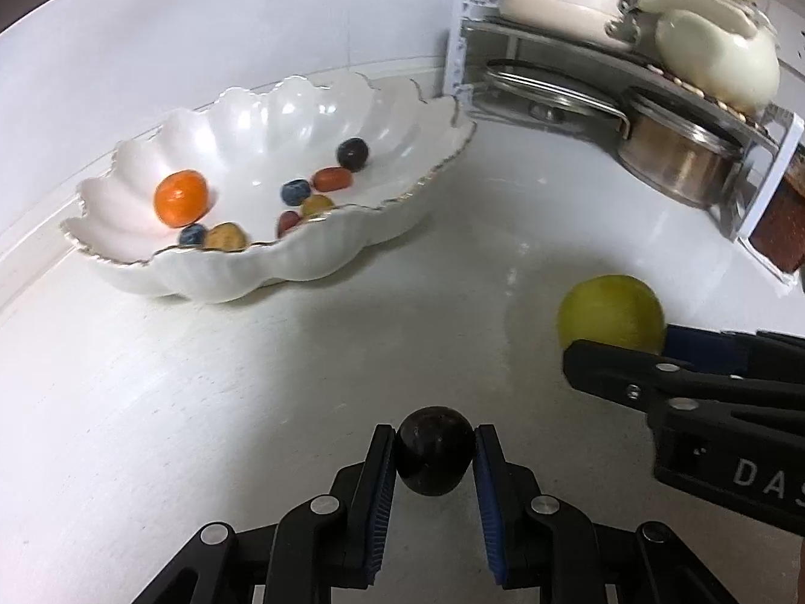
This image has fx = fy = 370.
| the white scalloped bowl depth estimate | 16.5 cm |
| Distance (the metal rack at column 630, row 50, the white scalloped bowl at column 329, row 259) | 42.1 cm |
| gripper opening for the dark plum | 2.5 cm |
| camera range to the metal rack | 28.3 cm |
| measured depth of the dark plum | 10.9 cm |
